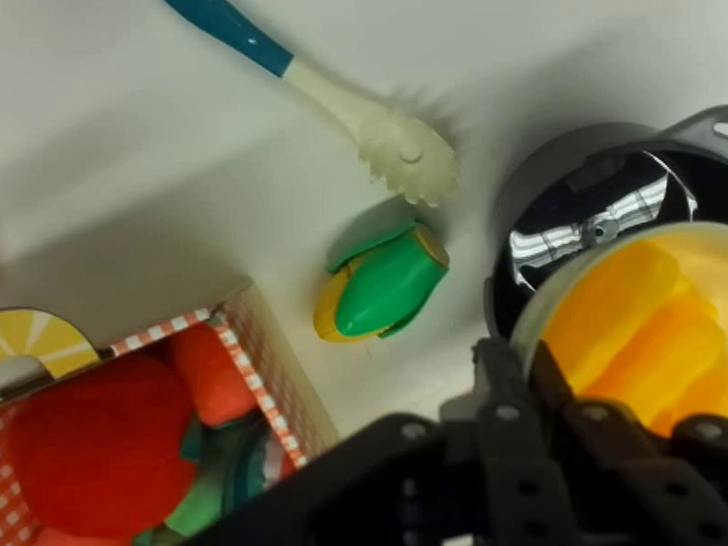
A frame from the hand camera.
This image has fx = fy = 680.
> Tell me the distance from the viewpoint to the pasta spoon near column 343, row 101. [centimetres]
Around 32.1 centimetres.
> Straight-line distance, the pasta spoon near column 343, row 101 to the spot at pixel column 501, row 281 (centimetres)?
Around 11.4 centimetres.
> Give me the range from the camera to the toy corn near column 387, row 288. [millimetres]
Around 322 millimetres.
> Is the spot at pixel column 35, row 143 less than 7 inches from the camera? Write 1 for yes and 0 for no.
0
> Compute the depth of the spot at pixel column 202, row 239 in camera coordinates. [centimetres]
Around 35.9 centimetres.
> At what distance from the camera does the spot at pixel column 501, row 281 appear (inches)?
Around 11.1 inches.
